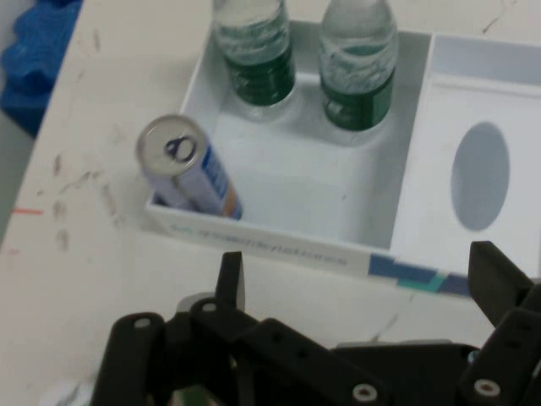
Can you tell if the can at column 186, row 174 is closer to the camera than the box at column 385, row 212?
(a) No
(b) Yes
b
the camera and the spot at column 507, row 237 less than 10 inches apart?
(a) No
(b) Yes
a
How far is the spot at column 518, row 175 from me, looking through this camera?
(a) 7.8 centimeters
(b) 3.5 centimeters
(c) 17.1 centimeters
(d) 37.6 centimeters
d
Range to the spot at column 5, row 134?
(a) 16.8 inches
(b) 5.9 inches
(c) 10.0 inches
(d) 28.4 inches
d
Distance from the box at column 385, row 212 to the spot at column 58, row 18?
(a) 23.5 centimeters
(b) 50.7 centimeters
b
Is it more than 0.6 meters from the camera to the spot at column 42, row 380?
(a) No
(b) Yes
a
